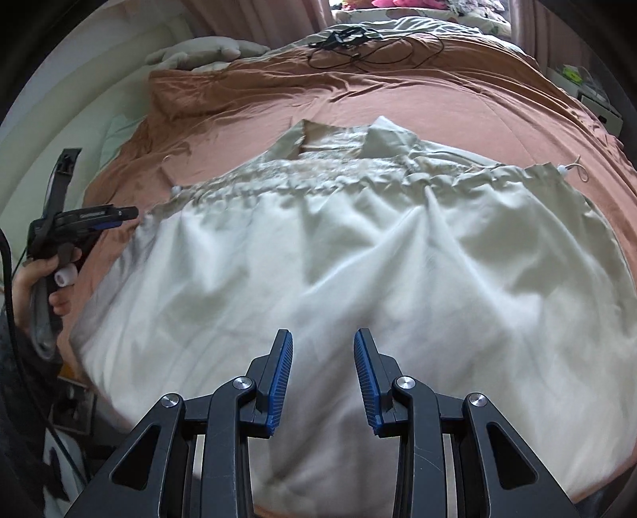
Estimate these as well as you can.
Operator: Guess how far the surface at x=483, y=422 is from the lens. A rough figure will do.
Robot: 5 cm, roughly.
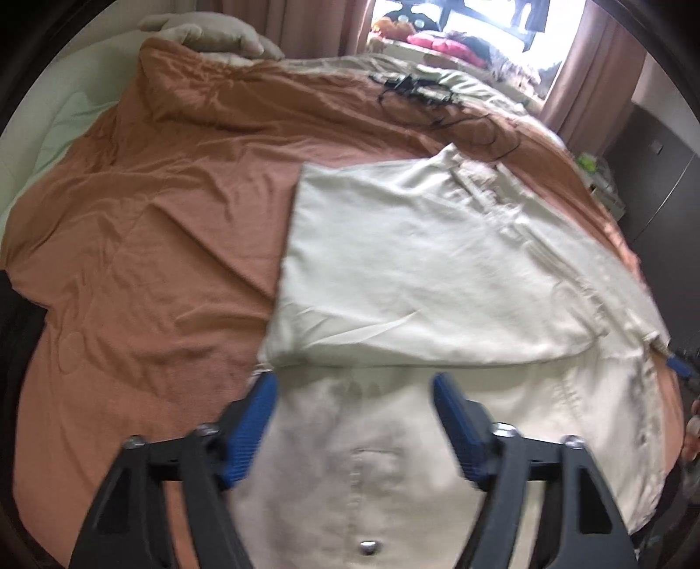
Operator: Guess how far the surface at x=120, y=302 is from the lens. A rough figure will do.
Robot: 22 cm, roughly.
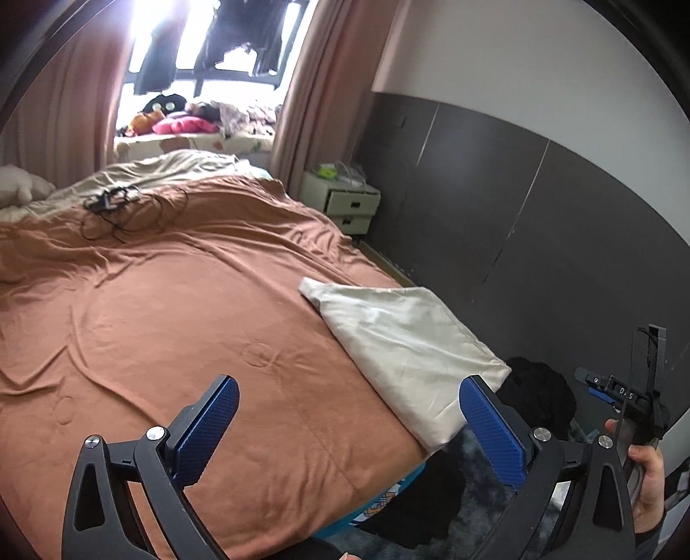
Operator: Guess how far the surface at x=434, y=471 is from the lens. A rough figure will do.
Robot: 71 cm, roughly.
